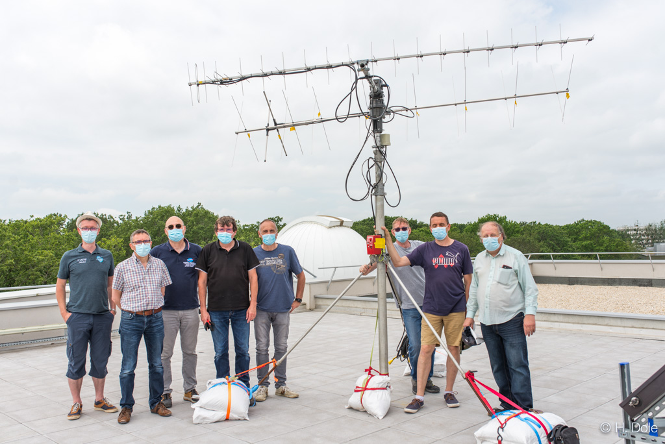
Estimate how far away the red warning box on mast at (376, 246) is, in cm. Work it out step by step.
Edge pixels: (375, 234), (375, 254)
Real size ≈ 22.0 cm
Apparent size = 254 - 234 = 20 px
Focal length ≈ 510 px
Distance = focal length * real size / apparent size = 510 * 22.0 / 20 = 561.0 cm
